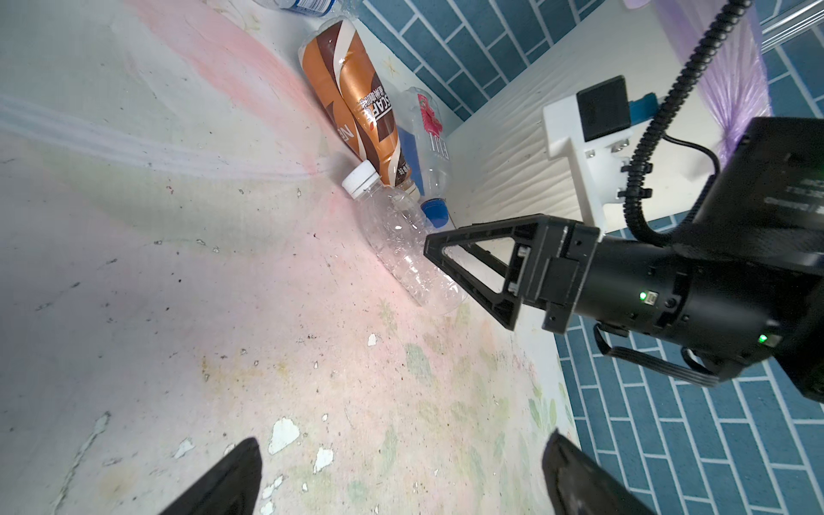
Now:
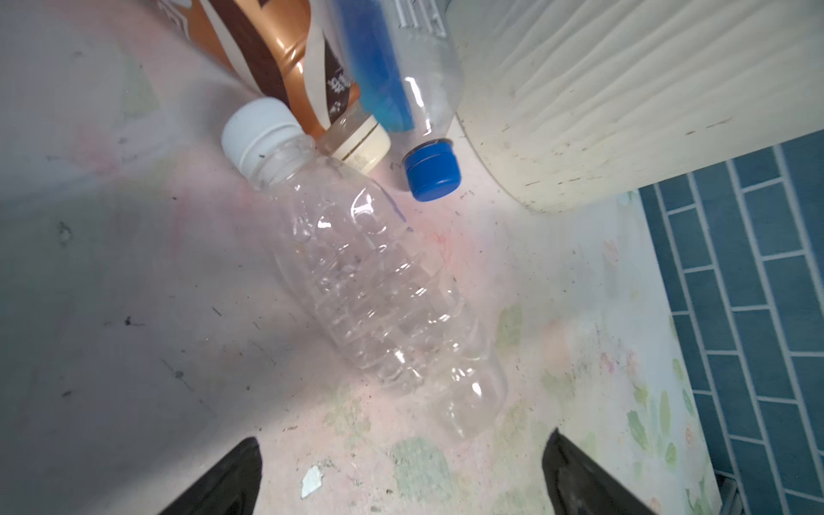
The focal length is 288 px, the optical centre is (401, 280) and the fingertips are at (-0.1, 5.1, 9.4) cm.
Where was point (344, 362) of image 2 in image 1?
[389, 289]
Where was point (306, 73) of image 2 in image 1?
[389, 164]
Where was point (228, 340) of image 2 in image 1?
[346, 259]
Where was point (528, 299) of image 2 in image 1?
[473, 303]
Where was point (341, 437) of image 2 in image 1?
[385, 326]
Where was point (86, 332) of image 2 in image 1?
[301, 233]
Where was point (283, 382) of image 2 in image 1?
[364, 288]
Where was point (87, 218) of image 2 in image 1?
[305, 189]
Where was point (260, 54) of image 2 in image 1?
[375, 154]
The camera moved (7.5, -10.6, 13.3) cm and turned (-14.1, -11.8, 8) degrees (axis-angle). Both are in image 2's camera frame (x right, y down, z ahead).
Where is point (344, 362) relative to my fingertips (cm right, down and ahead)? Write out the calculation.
Match in image 1: (389, 289)
Lens distortion: small
Corrected for the turn = (389, 289) rotated by (14.1, 11.8, -8) degrees = (446, 214)
Parallax in y = 214 - 362 = -148 px
Pixels from centre = 214 - 280 = -66 px
Depth = (focal length · move down - pixels from centre · move ahead) / parallax = (288 · (-10.6) - (-66) · 13.3) / (-148) = (-3052.8 - (-877.8)) / (-148) = -2175 / (-148) = 14.7 cm
Right of the camera ≈ -2.9 cm
Down from the camera ≈ 3.9 cm
Offset = (right, down, depth) - fingertips = (-2.9, 3.9, 14.7) - (-0.1, 5.1, 9.4) = (-2.8, -1.2, 5.3) cm
Between the fingers? no
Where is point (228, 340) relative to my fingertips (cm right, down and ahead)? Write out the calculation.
Match in image 1: (346, 259)
Lens distortion: small
Corrected for the turn = (346, 259) rotated by (14.1, 11.8, -8) degrees = (397, 190)
Parallax in x = 397 - 228 = 169 px
Pixels from centre = 397 - 401 = -4 px
Depth = (focal length · move right - pixels from centre · move ahead) / parallax = (288 · 7.5 - (-4) · 13.3) / 169 = (2160 - (-53.2)) / 169 = 2213.2 / 169 = 13.1 cm
Right of the camera ≈ -7.8 cm
Down from the camera ≈ 2.5 cm
Offset = (right, down, depth) - fingertips = (-7.8, 2.5, 13.1) - (-0.1, 5.1, 9.4) = (-7.7, -2.6, 3.7) cm
Between the fingers? no
